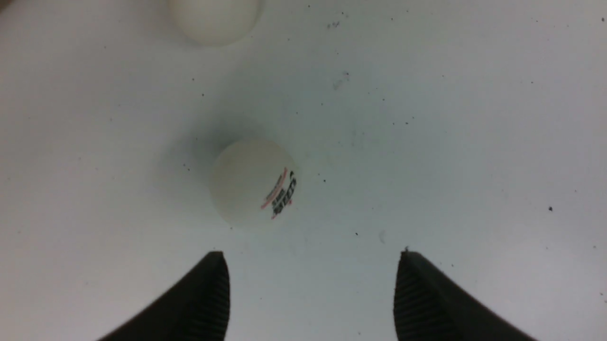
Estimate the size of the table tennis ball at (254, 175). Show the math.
Physical size ~ 4.3 cm
Edge pixels: (254, 139), (254, 228)
Apparent size = 228 - 139 = 89 px
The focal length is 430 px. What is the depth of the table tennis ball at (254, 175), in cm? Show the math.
Depth = focal length * physical size / apparent size = 430 * 4.3 / 89 = 20.8 cm
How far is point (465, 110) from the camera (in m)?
0.233
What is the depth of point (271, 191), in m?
0.206
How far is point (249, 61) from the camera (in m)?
0.213
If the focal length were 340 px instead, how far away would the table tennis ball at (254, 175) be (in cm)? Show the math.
Depth = focal length * physical size / apparent size = 340 * 4.3 / 89 = 16.4 cm
